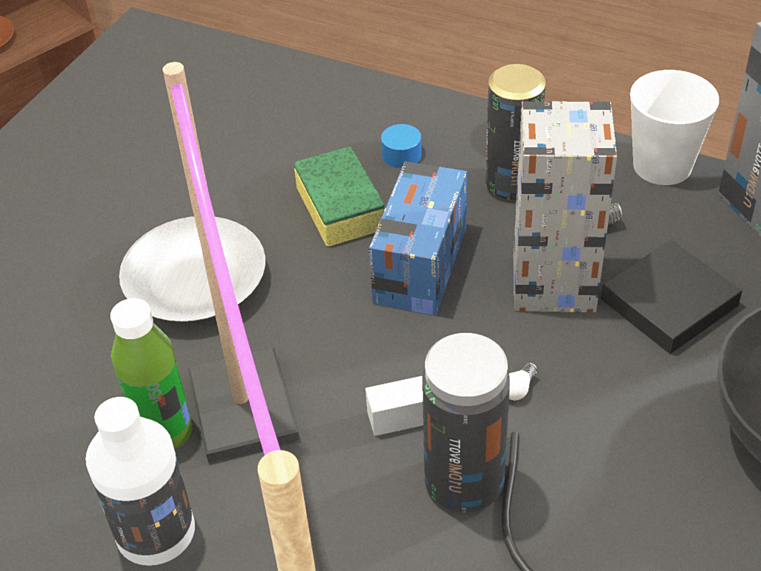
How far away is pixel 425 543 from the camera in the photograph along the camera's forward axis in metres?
0.925

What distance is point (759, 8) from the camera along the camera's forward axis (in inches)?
115.92

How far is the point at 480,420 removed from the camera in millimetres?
851

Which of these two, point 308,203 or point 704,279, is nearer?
point 704,279

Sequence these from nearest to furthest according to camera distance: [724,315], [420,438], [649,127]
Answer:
[420,438] < [724,315] < [649,127]

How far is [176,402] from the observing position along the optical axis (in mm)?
964

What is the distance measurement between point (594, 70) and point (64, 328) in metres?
1.960

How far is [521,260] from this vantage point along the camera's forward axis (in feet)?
3.405

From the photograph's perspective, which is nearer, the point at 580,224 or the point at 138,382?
the point at 138,382

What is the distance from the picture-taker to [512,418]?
1003 mm

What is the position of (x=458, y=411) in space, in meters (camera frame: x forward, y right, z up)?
(0.844, 0.055, -0.090)

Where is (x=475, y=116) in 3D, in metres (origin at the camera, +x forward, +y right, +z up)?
(1.282, 0.103, 0.183)

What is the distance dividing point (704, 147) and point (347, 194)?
5.363ft

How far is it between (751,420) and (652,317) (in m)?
0.125

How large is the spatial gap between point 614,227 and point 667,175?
8.2 cm

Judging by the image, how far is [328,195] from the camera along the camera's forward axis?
1153 mm

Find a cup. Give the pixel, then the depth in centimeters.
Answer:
(666, 140), 114.2 centimeters

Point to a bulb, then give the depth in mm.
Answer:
[521, 381], 1002 mm

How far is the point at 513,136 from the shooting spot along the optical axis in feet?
3.684
